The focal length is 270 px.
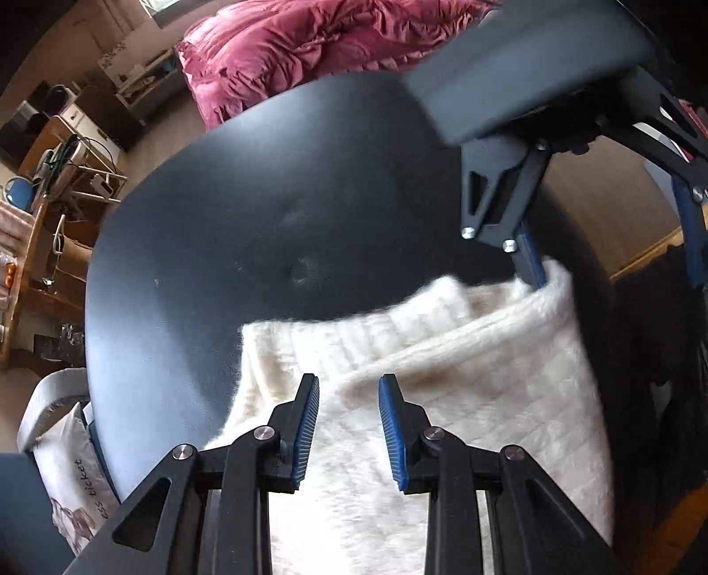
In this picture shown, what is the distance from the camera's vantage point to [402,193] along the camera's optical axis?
226 millimetres

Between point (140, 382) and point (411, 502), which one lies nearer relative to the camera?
point (411, 502)

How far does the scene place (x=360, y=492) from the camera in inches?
5.84

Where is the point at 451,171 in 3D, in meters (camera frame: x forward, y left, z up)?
(0.225, -0.097, 0.131)

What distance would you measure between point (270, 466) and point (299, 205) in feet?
0.71

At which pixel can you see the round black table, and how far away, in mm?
[243, 220], 236 mm

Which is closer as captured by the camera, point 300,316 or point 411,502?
point 411,502

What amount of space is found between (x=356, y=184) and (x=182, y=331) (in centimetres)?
21.2

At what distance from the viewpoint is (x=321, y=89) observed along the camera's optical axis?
284 mm

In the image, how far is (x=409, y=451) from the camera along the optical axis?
7.6cm

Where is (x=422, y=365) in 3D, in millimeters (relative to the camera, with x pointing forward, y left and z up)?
(155, -43, -34)

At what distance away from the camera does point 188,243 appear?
0.792ft

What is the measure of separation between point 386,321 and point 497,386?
0.09m

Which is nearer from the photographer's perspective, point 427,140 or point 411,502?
point 411,502

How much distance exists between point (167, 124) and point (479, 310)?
83.96 inches

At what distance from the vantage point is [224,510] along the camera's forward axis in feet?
0.16

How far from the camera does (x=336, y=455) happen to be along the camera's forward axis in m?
0.15

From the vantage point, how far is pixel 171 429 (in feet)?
0.65

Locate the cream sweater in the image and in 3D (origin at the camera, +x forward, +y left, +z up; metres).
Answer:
[442,398], at (0.158, -0.058, -0.057)
